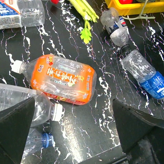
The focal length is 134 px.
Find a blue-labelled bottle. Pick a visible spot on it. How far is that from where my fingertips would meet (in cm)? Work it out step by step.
Where the fingertips would meet: at (72, 100), depth: about 14.9 cm
Blue-labelled bottle: at (151, 78), depth: about 39.9 cm
Ahead = object depth - fingertip depth = 39.9 - 14.9 = 25.0 cm
Right of the fingertips: about 23.3 cm
Down from the fingertips: about -3.3 cm
Total distance = sqrt(ahead^2 + right^2 + down^2) = sqrt(25.0^2 + 23.3^2 + (-3.3)^2) = 34.3 cm
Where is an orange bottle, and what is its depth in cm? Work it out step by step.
Pixel: (63, 79)
Opposite edges: (13, 65), (94, 88)
Size in the image = sqrt((94 - 13)^2 + (88 - 65)^2) = 84 px
Actual size: about 20.4 cm
Distance = focal length * actual size / size in the image = 134 * 20.4 / 84 = 32.5 cm
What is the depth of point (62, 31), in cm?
43.5
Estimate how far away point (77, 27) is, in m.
0.46
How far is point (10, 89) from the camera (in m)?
0.27
